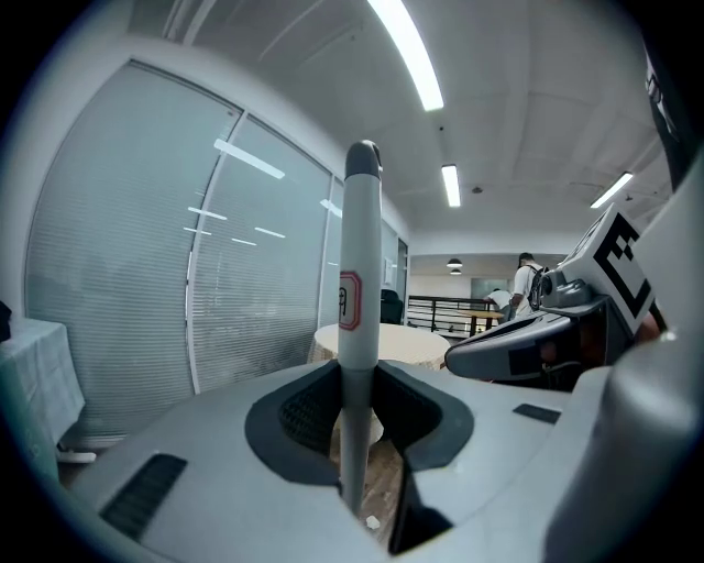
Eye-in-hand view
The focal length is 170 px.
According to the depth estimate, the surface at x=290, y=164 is 1.28 meters from the camera.
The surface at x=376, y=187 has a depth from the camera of 0.10 meters.
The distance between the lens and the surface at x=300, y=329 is 1.47 meters.
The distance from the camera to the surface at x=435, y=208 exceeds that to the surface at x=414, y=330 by 2.40 meters.
